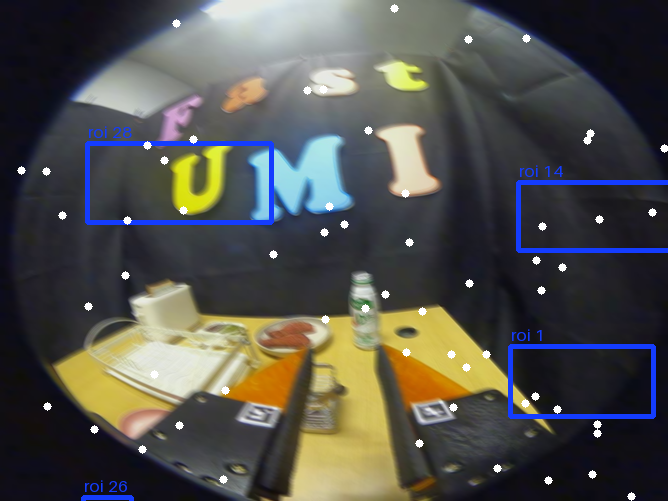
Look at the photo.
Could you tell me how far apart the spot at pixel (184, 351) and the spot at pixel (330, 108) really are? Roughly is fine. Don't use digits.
one hundred one centimetres
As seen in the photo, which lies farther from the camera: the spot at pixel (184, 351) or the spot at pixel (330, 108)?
the spot at pixel (330, 108)
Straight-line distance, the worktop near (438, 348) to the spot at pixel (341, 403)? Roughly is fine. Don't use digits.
twenty-six centimetres
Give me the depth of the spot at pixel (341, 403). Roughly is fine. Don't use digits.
twenty-nine centimetres
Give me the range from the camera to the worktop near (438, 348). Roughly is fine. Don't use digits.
forty-three centimetres
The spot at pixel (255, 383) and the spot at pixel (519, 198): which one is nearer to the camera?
the spot at pixel (255, 383)
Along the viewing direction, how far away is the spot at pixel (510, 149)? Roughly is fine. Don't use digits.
forty-nine centimetres
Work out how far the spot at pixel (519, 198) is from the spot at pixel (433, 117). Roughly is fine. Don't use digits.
forty-five centimetres
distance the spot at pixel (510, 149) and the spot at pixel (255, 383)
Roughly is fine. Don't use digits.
eighty-four centimetres
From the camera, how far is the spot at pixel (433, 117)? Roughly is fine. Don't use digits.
sixty-four centimetres
